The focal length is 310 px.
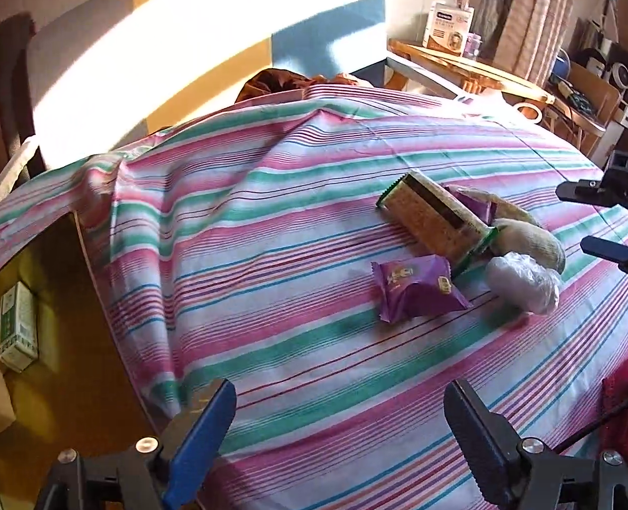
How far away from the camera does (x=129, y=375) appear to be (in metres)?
0.173

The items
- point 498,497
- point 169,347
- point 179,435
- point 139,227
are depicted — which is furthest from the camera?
point 139,227

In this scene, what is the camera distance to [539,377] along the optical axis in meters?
0.174

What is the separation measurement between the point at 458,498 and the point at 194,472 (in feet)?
0.496

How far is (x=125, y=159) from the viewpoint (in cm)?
33.1

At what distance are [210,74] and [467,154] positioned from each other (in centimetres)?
71.2

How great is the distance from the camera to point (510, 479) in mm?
50

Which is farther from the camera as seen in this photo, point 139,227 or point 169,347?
point 139,227

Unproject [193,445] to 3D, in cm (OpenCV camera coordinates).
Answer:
(-3.7, 5.4, 7.3)

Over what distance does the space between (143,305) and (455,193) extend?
0.921ft

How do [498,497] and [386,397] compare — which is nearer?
[498,497]

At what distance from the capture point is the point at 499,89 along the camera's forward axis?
784mm

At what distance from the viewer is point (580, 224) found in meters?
0.318

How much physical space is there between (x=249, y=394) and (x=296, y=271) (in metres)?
0.100

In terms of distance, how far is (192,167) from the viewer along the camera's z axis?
32.8 cm

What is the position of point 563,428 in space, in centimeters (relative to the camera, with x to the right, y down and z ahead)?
(18.4, 12.2, 14.3)

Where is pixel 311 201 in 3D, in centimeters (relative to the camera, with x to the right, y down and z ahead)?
(-0.2, -5.2, 29.5)

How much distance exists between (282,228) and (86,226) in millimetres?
224

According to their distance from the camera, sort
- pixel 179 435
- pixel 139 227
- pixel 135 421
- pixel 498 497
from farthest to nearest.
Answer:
pixel 139 227 > pixel 135 421 > pixel 179 435 > pixel 498 497

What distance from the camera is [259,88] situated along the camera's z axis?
572 millimetres

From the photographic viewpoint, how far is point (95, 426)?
146mm

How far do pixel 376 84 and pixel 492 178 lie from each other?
721 millimetres

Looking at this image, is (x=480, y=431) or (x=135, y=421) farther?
(x=135, y=421)
